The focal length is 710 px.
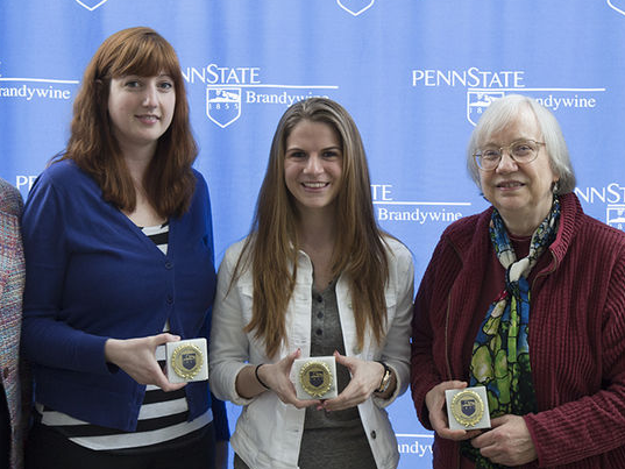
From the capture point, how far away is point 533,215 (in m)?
2.08

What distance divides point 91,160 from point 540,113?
4.63 feet

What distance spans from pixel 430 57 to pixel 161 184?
5.93ft

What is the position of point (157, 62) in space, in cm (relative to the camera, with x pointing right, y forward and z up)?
(-51, 233, 56)

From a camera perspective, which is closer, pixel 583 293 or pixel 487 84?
pixel 583 293

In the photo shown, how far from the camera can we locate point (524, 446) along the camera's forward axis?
6.25 feet

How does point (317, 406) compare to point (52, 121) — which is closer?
point (317, 406)

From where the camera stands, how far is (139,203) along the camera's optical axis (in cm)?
238

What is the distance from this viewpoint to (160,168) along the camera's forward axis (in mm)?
2469

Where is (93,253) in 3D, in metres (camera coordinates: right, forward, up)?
(-0.68, 2.22, -0.06)

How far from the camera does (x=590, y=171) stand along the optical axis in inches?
144

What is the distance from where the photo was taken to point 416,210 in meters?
3.72

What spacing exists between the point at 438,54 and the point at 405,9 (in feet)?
0.91

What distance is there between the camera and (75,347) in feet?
7.01

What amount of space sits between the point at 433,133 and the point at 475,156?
155 cm

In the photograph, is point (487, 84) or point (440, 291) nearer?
point (440, 291)

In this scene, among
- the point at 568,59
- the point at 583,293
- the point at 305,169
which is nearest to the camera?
the point at 583,293

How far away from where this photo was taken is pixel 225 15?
12.1ft

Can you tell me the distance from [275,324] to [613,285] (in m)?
1.00

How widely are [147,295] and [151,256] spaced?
12 cm

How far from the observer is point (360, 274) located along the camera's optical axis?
7.55 feet

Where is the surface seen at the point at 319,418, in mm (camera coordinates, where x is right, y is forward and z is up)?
(22, 2228, -577)

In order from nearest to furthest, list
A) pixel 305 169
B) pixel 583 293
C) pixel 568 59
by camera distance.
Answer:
pixel 583 293 < pixel 305 169 < pixel 568 59
